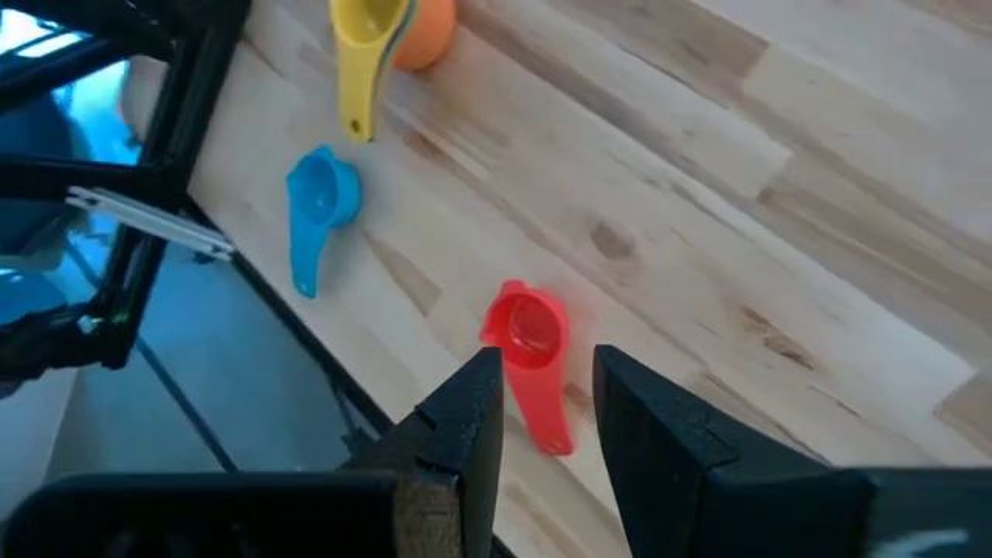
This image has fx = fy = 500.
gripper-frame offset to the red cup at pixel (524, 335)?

4 mm right, 114 mm down and 240 mm forward

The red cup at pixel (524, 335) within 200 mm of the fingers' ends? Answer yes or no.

no

